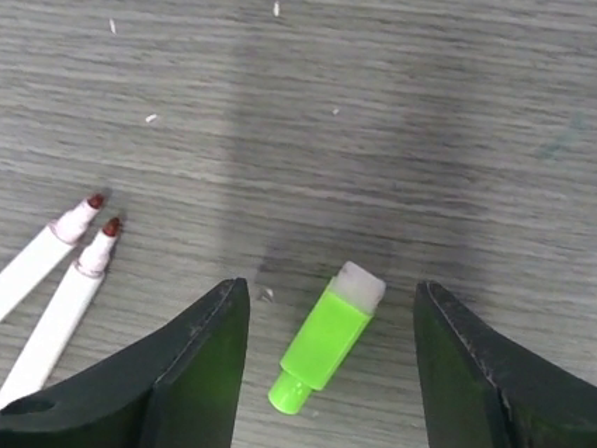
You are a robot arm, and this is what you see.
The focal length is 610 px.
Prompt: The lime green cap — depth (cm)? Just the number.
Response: 14.5

